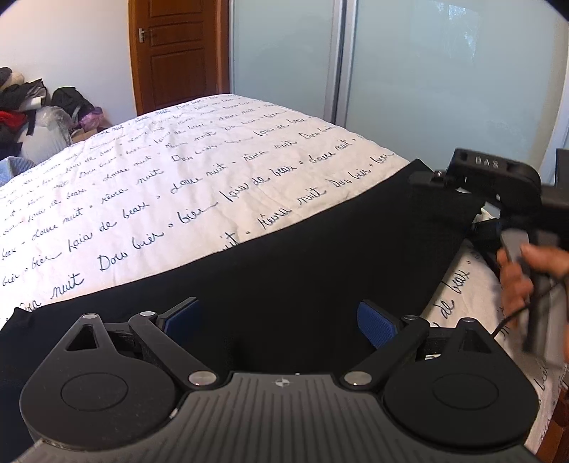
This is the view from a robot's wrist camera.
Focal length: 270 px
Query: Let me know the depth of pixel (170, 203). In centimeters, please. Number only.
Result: 29.3
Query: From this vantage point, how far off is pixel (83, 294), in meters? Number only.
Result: 0.193
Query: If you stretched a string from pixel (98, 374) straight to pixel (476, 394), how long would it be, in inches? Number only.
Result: 3.8
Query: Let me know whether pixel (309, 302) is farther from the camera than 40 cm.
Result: no
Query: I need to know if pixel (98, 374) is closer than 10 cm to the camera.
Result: yes
